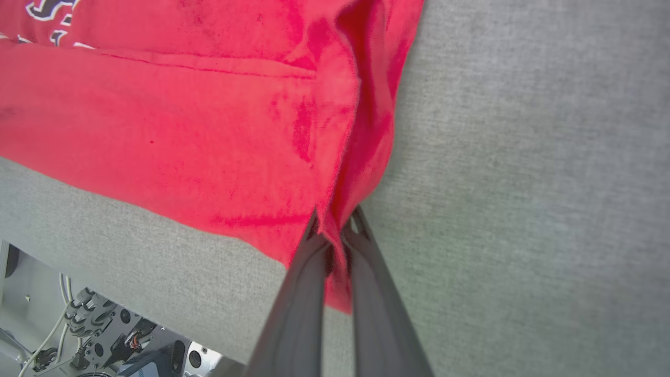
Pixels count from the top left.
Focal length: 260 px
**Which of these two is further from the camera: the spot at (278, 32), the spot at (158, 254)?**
the spot at (158, 254)

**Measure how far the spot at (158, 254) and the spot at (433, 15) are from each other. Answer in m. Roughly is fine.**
0.20m

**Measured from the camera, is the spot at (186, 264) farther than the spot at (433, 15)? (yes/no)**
yes

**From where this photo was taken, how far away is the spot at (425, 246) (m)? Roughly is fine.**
0.11m

